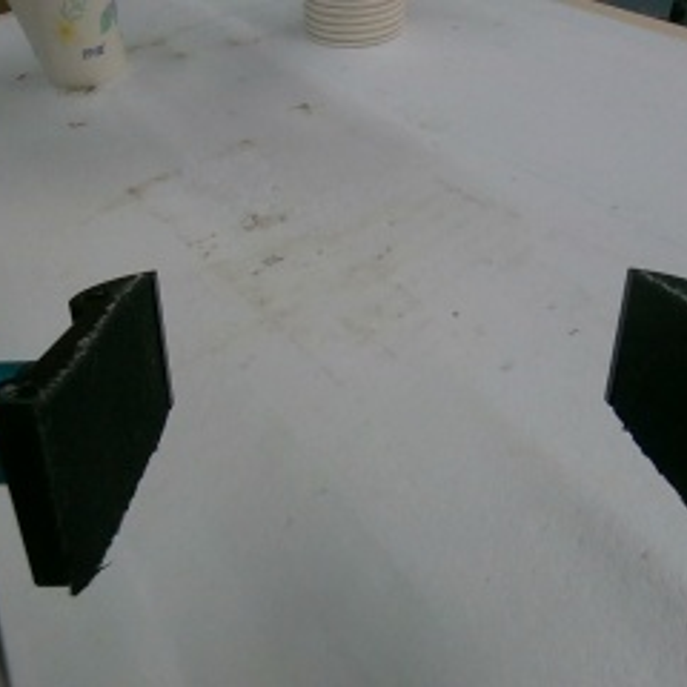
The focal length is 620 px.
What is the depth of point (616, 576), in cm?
17.0
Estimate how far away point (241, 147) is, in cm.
34.1
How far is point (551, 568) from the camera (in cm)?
17.2
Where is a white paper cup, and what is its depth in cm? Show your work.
Pixel: (72, 32)
Edge pixels: (30, 44), (121, 44)
Size in pixels = 121 − 30 = 91 px
Physical size ≈ 5.5 cm
Distance = focal length × physical size / size in pixels = 620 × 5.5 / 91 = 37.5 cm
